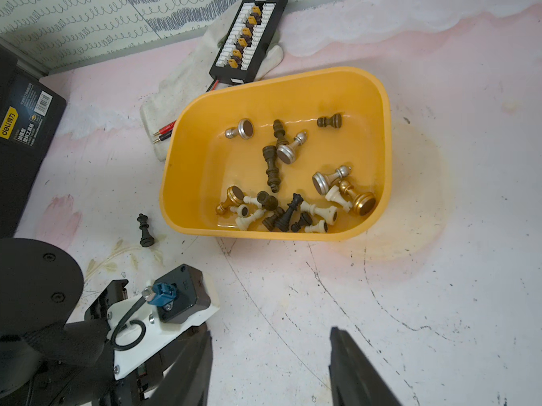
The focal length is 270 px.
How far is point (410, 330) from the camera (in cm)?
23.7
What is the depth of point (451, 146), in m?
0.269
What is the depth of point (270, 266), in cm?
30.4
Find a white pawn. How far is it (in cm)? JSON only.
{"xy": [327, 213], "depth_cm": 27.9}
